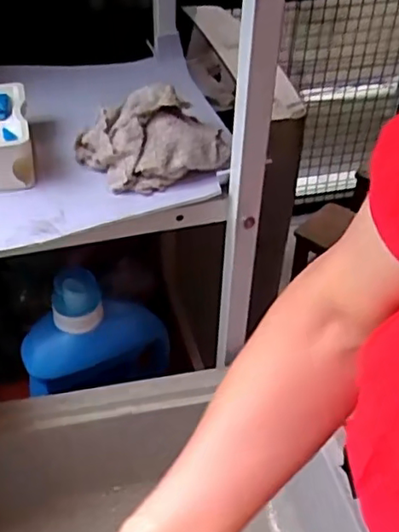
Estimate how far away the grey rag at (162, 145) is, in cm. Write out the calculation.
Endpoints: (75, 139), (229, 139)
Real size ≈ 15.9 cm
Apparent size = 229 − 75 = 154 px
Focal length ≈ 600 px
Distance from the camera = focal length × real size ÷ apparent size = 600 × 15.9 ÷ 154 = 61.9 cm
